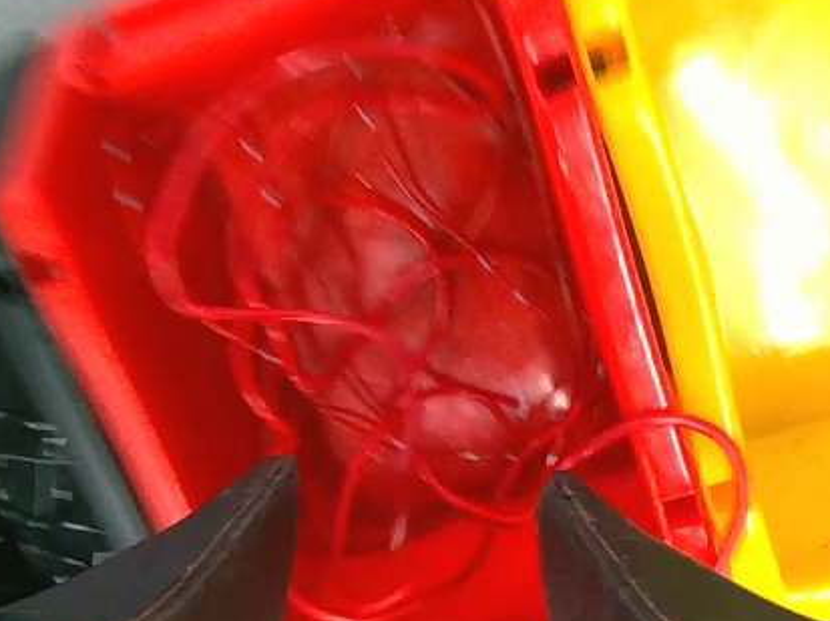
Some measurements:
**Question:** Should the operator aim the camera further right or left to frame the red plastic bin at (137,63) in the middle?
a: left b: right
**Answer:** a

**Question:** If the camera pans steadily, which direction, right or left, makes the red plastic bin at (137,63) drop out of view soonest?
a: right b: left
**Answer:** a

